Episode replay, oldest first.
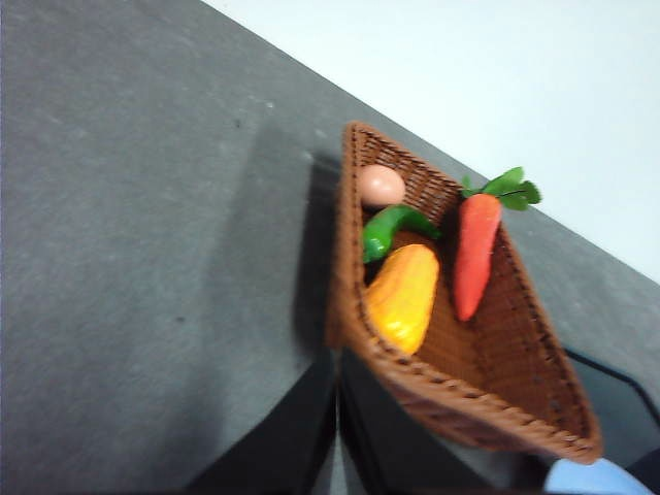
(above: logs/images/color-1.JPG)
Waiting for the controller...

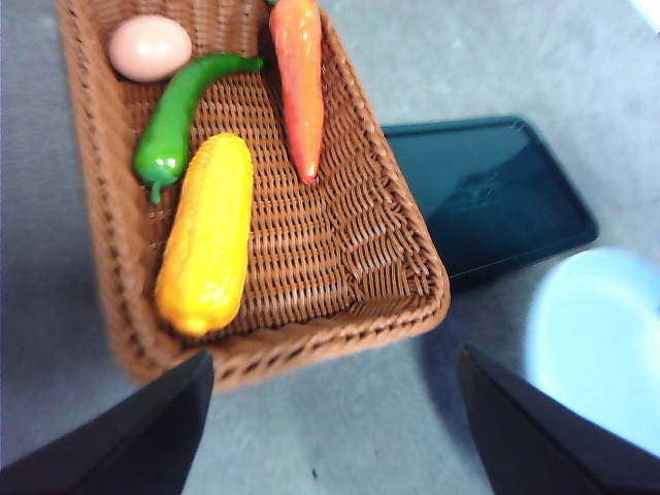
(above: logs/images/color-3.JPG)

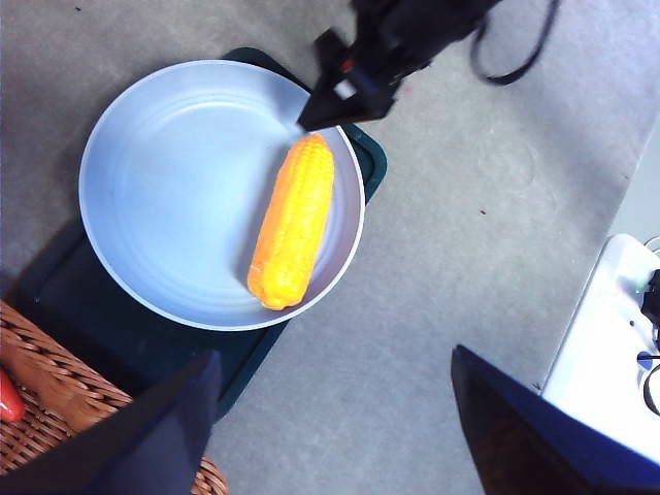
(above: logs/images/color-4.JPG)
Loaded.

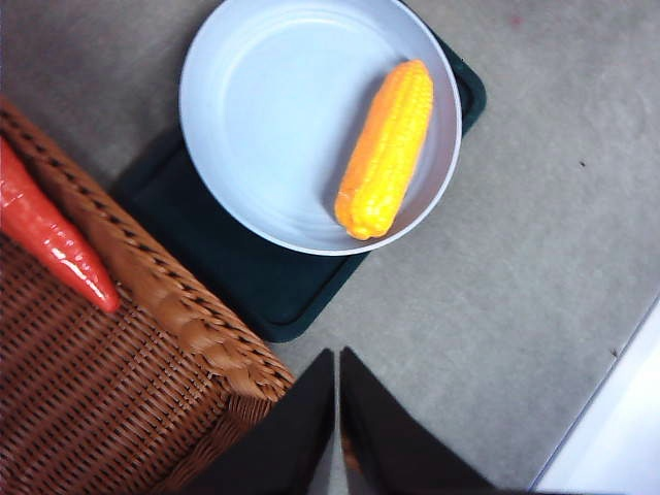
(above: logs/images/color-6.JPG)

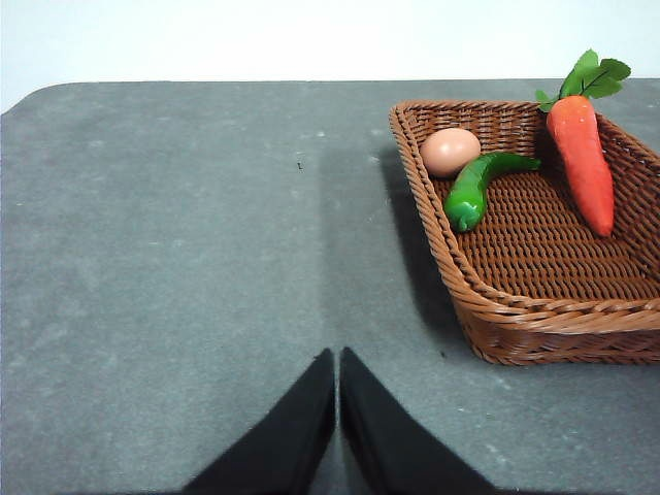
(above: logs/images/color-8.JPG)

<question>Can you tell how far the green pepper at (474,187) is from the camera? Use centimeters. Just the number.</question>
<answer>35.7</answer>
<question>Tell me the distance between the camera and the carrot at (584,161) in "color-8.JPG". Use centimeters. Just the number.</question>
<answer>38.3</answer>
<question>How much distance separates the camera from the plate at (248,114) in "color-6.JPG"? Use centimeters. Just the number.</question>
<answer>34.6</answer>
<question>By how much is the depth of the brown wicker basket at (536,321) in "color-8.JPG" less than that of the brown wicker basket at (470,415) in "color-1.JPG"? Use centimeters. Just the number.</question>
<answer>3.4</answer>
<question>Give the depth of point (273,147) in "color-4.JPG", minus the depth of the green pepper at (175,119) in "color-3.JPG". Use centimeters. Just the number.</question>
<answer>7.7</answer>
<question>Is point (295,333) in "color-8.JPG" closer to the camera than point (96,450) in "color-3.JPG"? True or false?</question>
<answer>False</answer>
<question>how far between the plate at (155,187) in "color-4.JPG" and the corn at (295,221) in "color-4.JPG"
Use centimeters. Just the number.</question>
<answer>11.0</answer>
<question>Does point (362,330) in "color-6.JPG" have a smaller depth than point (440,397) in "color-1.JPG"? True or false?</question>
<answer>False</answer>
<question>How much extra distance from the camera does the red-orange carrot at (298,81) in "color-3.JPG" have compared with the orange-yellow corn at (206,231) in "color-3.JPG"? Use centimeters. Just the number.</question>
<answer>9.1</answer>
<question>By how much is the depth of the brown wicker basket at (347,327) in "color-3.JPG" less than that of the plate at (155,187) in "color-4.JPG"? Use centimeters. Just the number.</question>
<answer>9.3</answer>
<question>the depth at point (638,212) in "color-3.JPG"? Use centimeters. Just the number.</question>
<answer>54.6</answer>
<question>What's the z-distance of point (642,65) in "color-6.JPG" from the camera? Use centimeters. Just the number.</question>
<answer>42.8</answer>
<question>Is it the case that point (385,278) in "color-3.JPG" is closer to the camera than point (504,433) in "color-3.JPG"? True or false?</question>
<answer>False</answer>
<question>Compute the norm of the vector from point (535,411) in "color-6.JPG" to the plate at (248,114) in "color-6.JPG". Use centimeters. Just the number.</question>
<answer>32.8</answer>
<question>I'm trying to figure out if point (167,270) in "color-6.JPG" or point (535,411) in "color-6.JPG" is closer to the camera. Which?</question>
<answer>point (167,270) in "color-6.JPG"</answer>
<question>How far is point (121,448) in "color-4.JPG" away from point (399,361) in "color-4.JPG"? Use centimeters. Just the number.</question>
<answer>32.8</answer>
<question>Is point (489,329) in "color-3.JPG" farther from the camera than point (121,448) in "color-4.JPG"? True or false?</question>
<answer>True</answer>
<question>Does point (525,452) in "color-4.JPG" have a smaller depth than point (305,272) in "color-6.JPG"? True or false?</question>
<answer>True</answer>
